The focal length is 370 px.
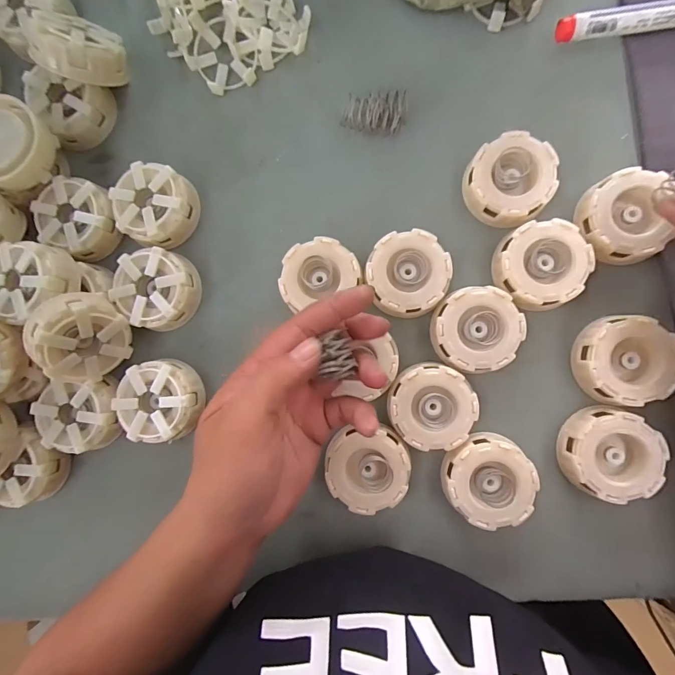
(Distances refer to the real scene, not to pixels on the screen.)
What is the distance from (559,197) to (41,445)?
0.428 m

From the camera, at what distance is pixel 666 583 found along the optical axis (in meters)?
0.261

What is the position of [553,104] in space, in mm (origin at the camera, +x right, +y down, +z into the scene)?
(163, -176, 282)

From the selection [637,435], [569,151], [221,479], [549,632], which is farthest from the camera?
[569,151]

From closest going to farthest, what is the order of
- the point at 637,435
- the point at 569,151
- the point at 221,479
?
the point at 221,479 → the point at 637,435 → the point at 569,151

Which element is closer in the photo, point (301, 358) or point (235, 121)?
point (301, 358)

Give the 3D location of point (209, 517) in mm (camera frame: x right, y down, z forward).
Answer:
(-65, 91, 189)

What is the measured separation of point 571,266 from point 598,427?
112 mm

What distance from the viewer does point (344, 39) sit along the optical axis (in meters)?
0.298

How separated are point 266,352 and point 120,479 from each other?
0.230 m

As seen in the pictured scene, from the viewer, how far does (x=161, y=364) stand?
27.6 centimetres

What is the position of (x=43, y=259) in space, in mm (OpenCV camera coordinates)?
(-201, -53, 257)

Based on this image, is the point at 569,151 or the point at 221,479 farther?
the point at 569,151

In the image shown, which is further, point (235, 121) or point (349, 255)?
point (235, 121)

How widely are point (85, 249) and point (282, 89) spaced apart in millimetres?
200

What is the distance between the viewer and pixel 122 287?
28.0 cm

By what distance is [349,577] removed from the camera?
23.2cm

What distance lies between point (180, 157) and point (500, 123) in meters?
0.250

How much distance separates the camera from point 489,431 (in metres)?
0.278

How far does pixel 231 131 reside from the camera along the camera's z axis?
300mm

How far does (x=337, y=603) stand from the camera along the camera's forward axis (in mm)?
219

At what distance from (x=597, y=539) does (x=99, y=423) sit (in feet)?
1.232

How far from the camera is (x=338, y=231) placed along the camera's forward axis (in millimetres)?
301
